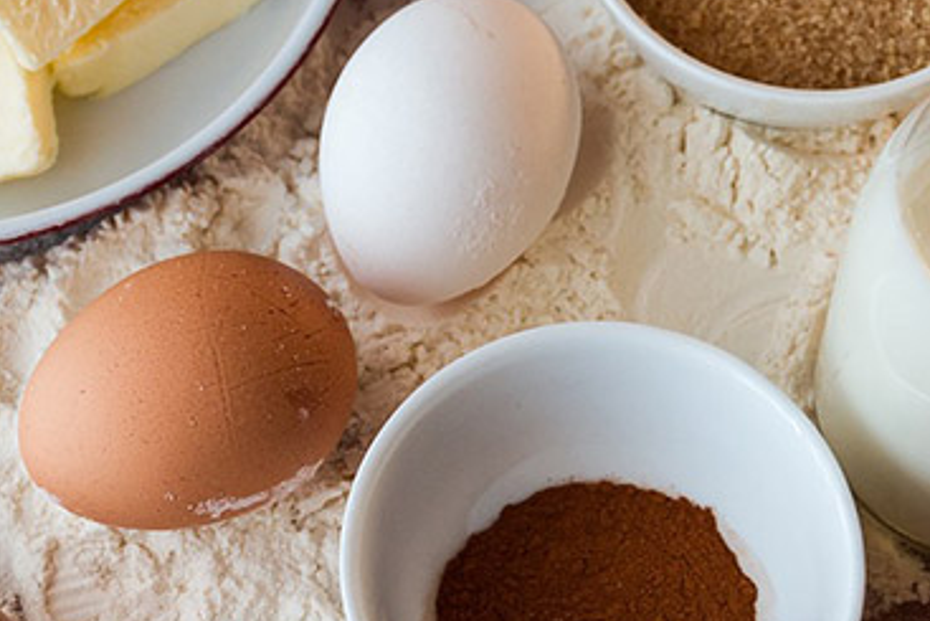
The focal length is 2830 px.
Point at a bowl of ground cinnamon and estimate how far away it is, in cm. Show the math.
Location: (604, 566)
Edge pixels: (345, 520), (857, 612)
Size in pixels = √((857 - 345)² + (612 - 520)²) = 520 px
Real size ≈ 8.5 cm
Depth = focal length × real size / size in pixels = 2830 × 8.5 / 520 = 46.3 cm
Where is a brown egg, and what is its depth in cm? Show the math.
Location: (188, 394)
Edge pixels: (21, 457), (348, 328)
Size in pixels = √((348 - 21)² + (457 - 328)²) = 352 px
Real size ≈ 5.8 cm
Depth = focal length × real size / size in pixels = 2830 × 5.8 / 352 = 46.6 cm
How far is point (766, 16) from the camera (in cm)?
51.7
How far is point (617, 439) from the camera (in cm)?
47.7
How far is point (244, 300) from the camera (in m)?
0.467
